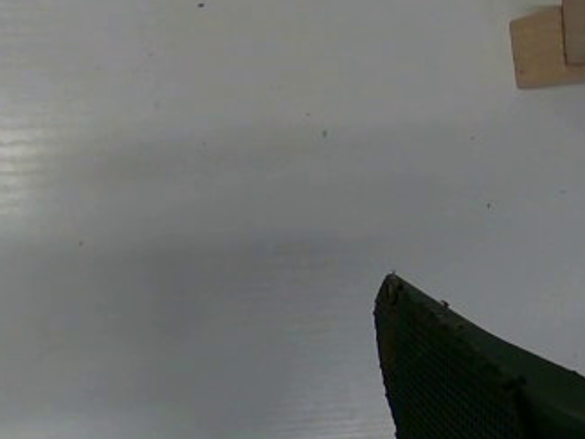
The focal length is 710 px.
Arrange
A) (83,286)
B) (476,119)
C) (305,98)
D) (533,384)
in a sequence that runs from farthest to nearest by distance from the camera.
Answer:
(476,119), (305,98), (83,286), (533,384)

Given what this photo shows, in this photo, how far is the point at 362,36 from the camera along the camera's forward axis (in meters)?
0.298

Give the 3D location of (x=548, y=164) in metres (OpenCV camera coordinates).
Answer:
(0.111, -0.024, 0.328)

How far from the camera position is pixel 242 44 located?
0.282 meters

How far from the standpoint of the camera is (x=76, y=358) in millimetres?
268

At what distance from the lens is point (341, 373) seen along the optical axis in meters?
0.303

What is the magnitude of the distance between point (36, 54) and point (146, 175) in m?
0.062

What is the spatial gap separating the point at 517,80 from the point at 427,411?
23.3cm

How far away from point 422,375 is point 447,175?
0.663 feet

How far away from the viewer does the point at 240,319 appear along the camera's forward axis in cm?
28.8

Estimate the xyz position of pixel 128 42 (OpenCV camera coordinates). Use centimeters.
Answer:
(-6.4, -6.9, 26.8)

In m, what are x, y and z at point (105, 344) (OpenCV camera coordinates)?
(-0.073, 0.049, 0.271)

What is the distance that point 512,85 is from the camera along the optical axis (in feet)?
1.052

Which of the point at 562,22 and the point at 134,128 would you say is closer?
the point at 134,128

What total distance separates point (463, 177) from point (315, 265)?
0.076 meters

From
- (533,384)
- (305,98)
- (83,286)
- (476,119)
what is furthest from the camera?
(476,119)

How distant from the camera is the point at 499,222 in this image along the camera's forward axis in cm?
32.2

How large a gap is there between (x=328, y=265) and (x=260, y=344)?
0.043 metres

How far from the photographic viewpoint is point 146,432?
27.8 centimetres

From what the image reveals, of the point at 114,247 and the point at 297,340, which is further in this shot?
the point at 297,340

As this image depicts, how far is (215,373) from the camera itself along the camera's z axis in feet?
0.937

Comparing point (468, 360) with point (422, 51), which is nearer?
point (468, 360)

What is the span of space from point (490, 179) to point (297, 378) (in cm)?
12.0
